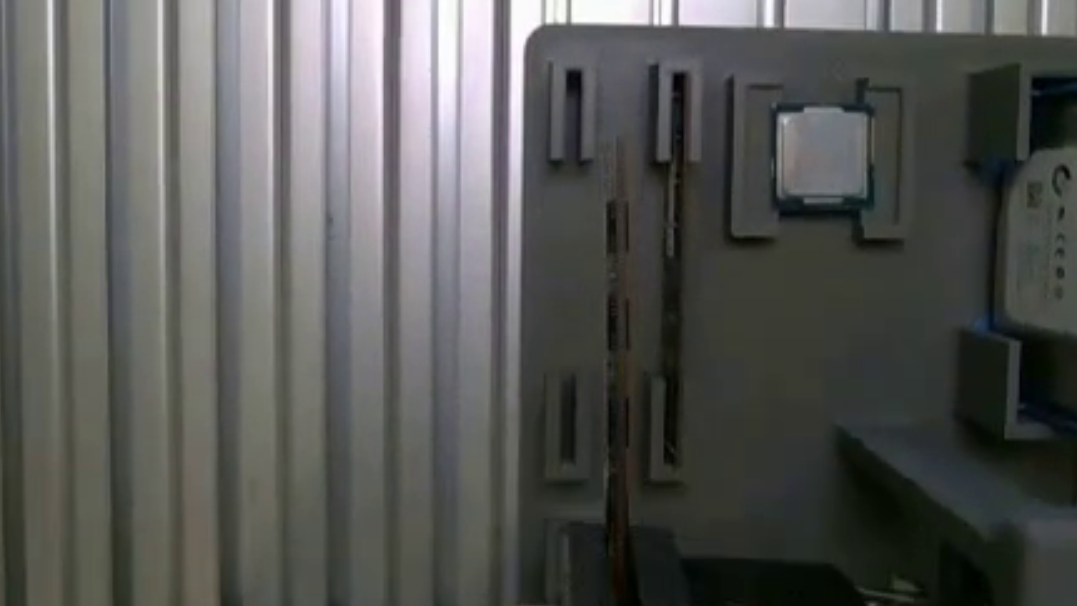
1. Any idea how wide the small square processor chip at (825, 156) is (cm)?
Just about 3.3 centimetres.
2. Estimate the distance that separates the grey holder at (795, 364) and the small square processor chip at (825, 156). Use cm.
Roughly 7.6 centimetres in a straight line.
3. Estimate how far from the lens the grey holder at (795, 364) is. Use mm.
Somewhere near 359 millimetres.
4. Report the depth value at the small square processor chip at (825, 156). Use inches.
The camera is 13.5 inches from the small square processor chip at (825, 156).
